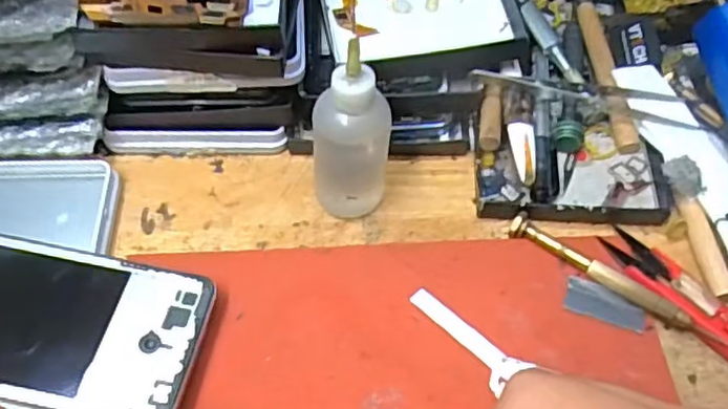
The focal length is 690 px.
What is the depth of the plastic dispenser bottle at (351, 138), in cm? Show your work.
Edges: (352, 37), (351, 218)
True size parallel to the image plane ≈ 8.4 cm
Size in the image = √((352 - 351)² + (218 - 37)²) = 181 px
Depth = focal length × true size / size in the image = 690 × 8.4 / 181 = 32.0 cm
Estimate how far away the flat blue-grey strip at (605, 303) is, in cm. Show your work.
Edges: (565, 290), (645, 317)
True size parallel to the image plane ≈ 4.0 cm
Size in the image = √((645 - 565)² + (317 - 290)²) = 84 px
Depth = focal length × true size / size in the image = 690 × 4.0 / 84 = 32.9 cm
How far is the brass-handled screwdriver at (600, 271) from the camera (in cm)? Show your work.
Edges: (511, 221), (691, 329)
True size parallel to the image plane ≈ 10.0 cm
Size in the image = √((691 - 511)² + (329 - 221)²) = 210 px
Depth = focal length × true size / size in the image = 690 × 10.0 / 210 = 32.9 cm
